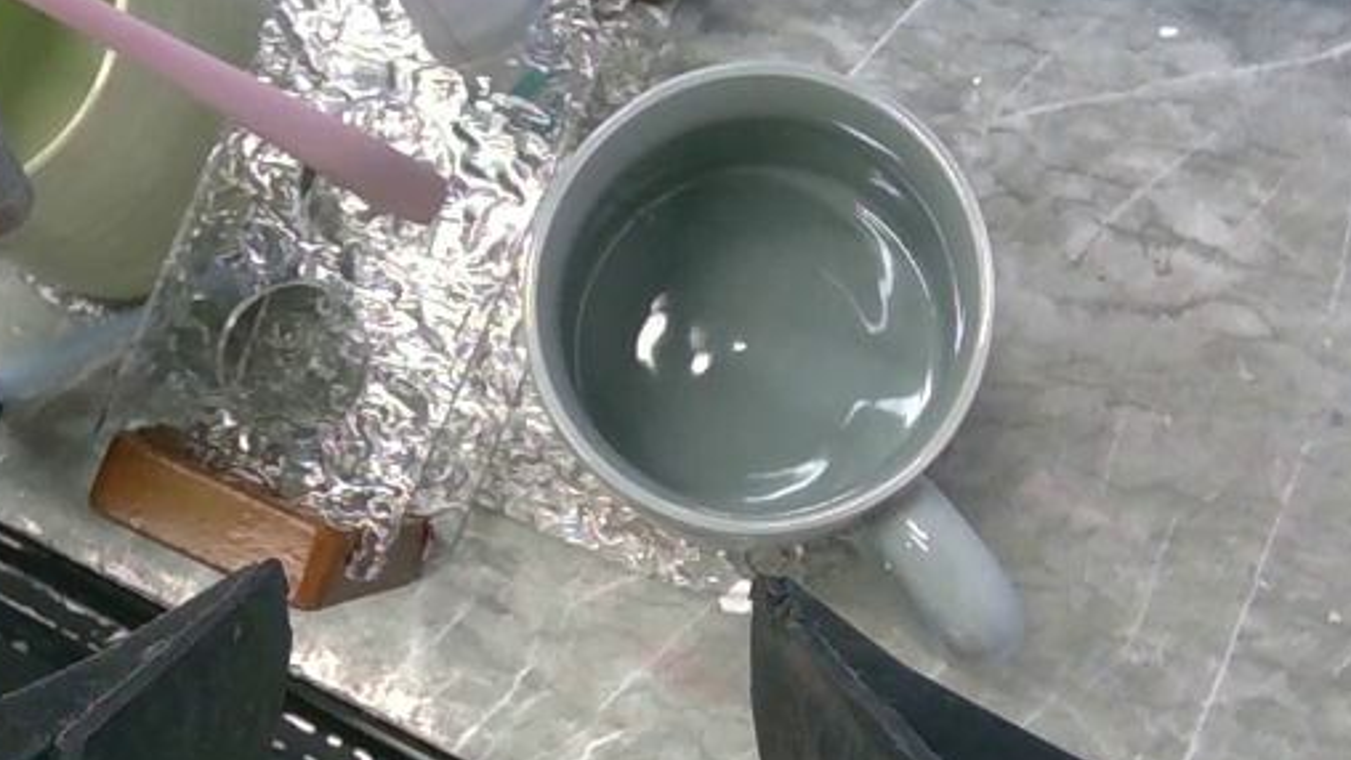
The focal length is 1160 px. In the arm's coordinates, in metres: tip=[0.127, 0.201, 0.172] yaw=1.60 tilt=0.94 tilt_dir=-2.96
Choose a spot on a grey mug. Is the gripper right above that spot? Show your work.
Grey mug: pixel (756, 269)
Going straight down, the gripper lands at: (660, 549)
Gap right in the image: about 0.026 m
Gap up in the image: about 0.071 m
Image right, in the arm's axes = (cos(yaw), sin(yaw)) = (cos(1.60), sin(1.60)) = (-0.029, 1.000)
Image up, in the arm's axes = (-sin(yaw), cos(yaw)) = (-1.000, -0.029)
Move = gap right * image right + gap up * image up = 0.026 * (-0.029, 1.000) + 0.071 * (-1.000, -0.029) = (-0.072, 0.024) m
New position = tip + move = (0.127, 0.201) + (-0.072, 0.024) = (0.055, 0.225) m
Distance to move = sqrt((-0.072)^2 + 0.024^2) = 0.076 m
Lined up (within 0.02 m)? 0.076 >= 0.02, so no
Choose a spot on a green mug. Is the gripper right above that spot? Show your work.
Green mug: pixel (107, 128)
Going straight down, the gripper lands at: (660, 549)
Gap right in the image: about -0.108 m
Gap up in the image: about 0.091 m
Image right, in the arm's axes = (cos(yaw), sin(yaw)) = (cos(1.60), sin(1.60)) = (-0.029, 1.000)
Image up, in the arm's axes = (-sin(yaw), cos(yaw)) = (-1.000, -0.029)
Move = gap right * image right + gap up * image up = -0.108 * (-0.029, 1.000) + 0.091 * (-1.000, -0.029) = (-0.088, -0.111) m
New position = tip + move = (0.127, 0.201) + (-0.088, -0.111) = (0.039, 0.090) m
Distance to move = sqrt((-0.088)^2 + (-0.111)^2) = 0.142 m
Lined up (within 0.02 m)? 0.142 >= 0.02, so no
